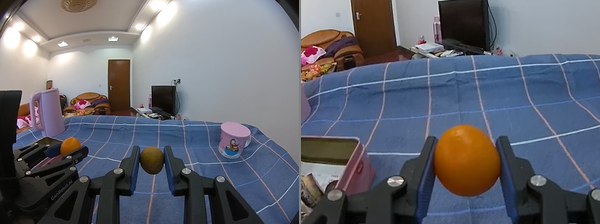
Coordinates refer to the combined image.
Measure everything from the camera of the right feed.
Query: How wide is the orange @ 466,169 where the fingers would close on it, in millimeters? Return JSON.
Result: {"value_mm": 32}
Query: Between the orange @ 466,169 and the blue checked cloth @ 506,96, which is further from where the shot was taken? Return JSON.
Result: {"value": "blue checked cloth"}
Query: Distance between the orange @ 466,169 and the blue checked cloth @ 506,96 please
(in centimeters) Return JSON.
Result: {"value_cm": 28.6}
